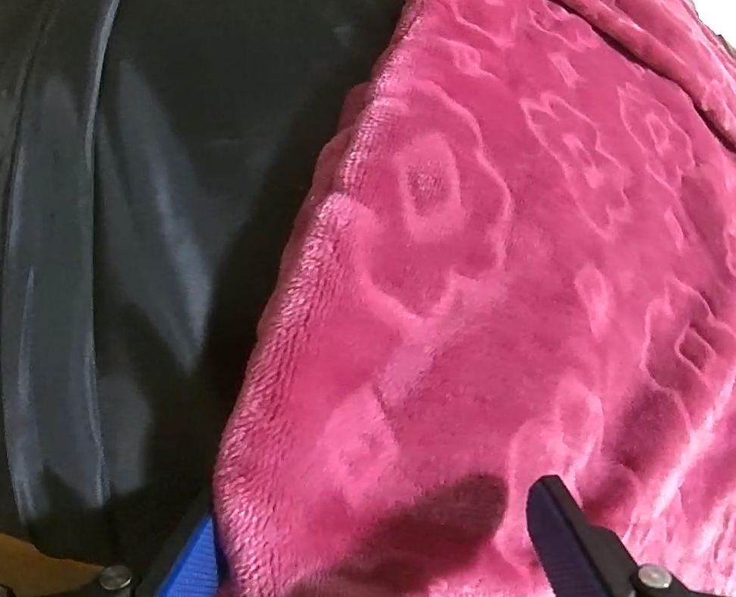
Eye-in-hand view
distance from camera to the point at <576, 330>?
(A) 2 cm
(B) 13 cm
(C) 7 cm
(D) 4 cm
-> B
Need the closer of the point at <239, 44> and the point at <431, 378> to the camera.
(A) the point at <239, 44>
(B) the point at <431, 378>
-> B
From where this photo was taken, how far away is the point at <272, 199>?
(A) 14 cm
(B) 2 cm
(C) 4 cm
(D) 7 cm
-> A
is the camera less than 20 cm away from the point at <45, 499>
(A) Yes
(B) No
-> A
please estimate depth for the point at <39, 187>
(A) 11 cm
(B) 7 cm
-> A
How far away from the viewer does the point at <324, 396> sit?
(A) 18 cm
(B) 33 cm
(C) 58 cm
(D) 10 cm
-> D
